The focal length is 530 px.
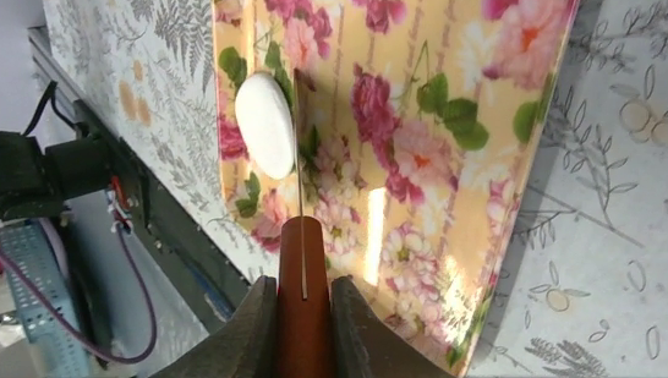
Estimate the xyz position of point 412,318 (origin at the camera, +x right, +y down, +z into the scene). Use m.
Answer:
(0.041, 0.068, 0.273)

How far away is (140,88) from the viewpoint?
0.49m

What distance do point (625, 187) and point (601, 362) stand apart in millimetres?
71

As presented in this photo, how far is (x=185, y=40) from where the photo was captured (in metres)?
0.39

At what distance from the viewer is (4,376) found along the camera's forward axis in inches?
42.00

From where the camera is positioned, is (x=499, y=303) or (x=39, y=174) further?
(x=39, y=174)

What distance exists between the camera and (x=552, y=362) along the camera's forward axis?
21.7cm

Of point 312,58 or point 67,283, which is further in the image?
point 67,283

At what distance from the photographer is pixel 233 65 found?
1.087 feet

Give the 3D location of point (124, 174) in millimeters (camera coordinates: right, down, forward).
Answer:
(-230, -16, 569)

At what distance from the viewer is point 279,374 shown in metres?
0.11

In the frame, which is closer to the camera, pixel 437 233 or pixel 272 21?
pixel 437 233

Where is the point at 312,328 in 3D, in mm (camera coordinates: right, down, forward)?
(-5, 32, 121)

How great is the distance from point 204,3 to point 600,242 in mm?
279

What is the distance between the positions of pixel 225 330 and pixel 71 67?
64.3 cm

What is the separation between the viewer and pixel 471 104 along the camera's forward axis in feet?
0.69

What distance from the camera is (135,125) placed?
0.52 metres

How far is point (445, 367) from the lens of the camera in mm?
263

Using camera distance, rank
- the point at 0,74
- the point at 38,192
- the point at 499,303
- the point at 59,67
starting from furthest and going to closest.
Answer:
the point at 0,74, the point at 59,67, the point at 38,192, the point at 499,303

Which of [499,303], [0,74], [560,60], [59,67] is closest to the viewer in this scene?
[560,60]

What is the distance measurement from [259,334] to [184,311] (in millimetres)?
503

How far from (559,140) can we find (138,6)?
14.49 inches

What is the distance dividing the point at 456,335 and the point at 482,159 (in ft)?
0.30
